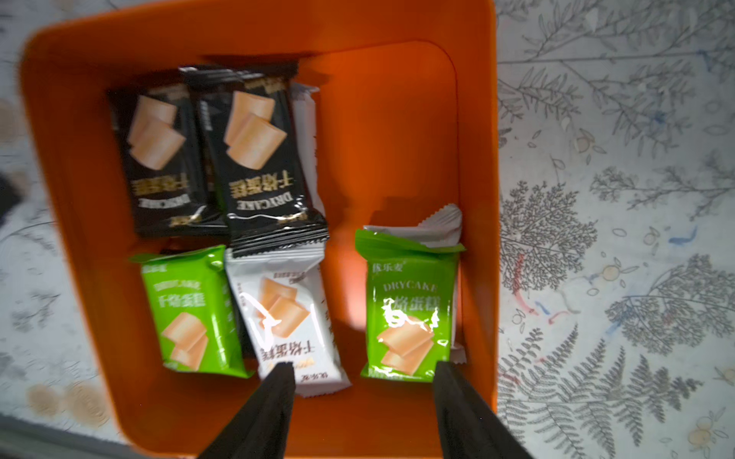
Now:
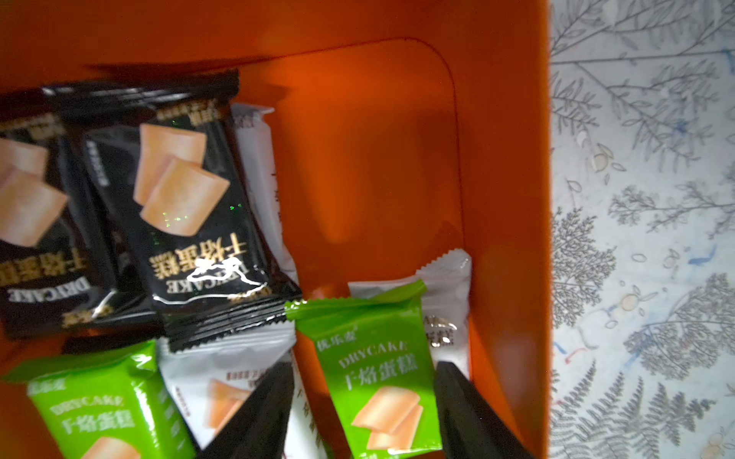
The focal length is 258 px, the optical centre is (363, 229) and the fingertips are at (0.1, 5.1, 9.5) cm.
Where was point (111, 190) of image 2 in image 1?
[213, 133]
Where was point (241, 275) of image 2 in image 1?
[288, 202]
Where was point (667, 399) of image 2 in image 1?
[649, 373]
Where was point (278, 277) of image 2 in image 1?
[312, 208]
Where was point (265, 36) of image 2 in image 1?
[315, 37]
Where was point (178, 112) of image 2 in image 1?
[259, 84]
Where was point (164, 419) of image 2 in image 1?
[224, 307]
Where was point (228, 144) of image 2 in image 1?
[287, 108]
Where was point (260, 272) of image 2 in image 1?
[301, 202]
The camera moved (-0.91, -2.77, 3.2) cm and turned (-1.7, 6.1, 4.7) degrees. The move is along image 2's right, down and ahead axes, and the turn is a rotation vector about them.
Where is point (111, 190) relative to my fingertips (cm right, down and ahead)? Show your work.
Match in image 1: (213, 133)
Lens distortion: small, but non-square pixels can throw off triangulation
Depth: about 8.1 cm
Right of the camera = (x - centre x) * depth / focal length = (111 - 363) * 8.1 / 258 = -7.9 cm
Down from the camera = (y - centre y) * depth / focal length = (190 - 229) * 8.1 / 258 = -1.2 cm
Offset = (right, down, depth) - fingertips = (-7.9, -1.2, 8.1) - (0.1, 5.1, 9.5) = (-8.0, -6.3, -1.4) cm
Would the fingertips close on that exact spot? no
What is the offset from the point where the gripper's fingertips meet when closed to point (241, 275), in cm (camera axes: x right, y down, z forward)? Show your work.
Match in image 1: (288, 202)
Lens distortion: small
Corrected for the turn = (288, 202) rotated by (1.7, -6.1, -4.7) degrees = (254, 201)
Shift in y = 201 - 275 = -74 px
Pixels from centre = 201 - 229 = -28 px
Depth = (focal length * move down - pixels from centre * move ahead) / shift = (258 * (-2.77) - (-28) * 3.2) / (-74) = (-714.66 - (-89.6)) / (-74) = -625.06 / (-74) = 8.4 cm
Right of the camera = (x - centre x) * depth / focal length = (241 - 363) * 8.4 / 258 = -4.0 cm
Down from the camera = (y - centre y) * depth / focal length = (275 - 229) * 8.4 / 258 = 1.5 cm
Offset = (right, down, depth) - fingertips = (-4.0, 1.5, 8.4) - (0.1, 5.1, 9.5) = (-4.1, -3.6, -1.1) cm
Would the fingertips close on that exact spot? no
